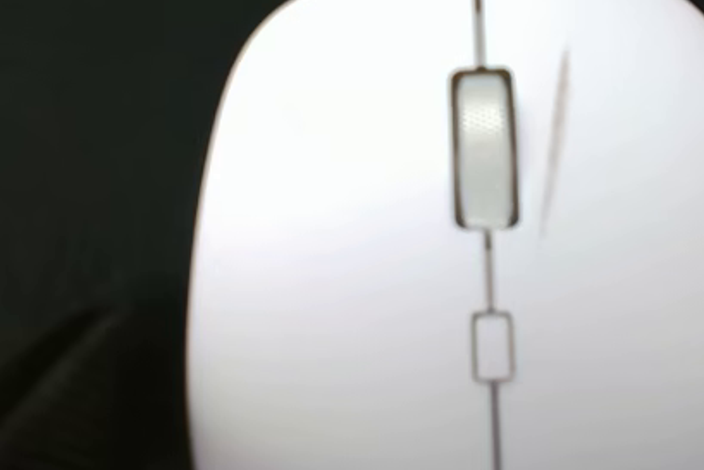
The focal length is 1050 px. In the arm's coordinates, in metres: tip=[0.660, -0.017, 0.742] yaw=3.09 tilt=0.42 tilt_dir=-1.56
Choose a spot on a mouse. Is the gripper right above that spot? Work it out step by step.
Mouse: pixel (491, 253)
Spot straight below the gripper: (462, 341)
Gap right in the picture ≈ 0.002 m
Gap up in the picture ≈ 0.014 m
Picture right, in the arm's axes = (cos(yaw), sin(yaw)) = (cos(3.09), sin(3.09)) = (-0.999, 0.052)
Picture up, in the arm's axes = (-sin(yaw), cos(yaw)) = (-0.052, -0.999)
Move = gap right × picture right + gap up × picture up = 0.002 × (-0.999, 0.052) + 0.014 × (-0.052, -0.999) = (-0.003, -0.014) m
Goal = tip + move = (0.660, -0.017) + (-0.003, -0.014) = (0.657, -0.031) m
Distance to move = √((-0.003)² + (-0.014)²) = 0.014 m
Lined up (within 0.02 m)? 0.014 < 0.02, so yes
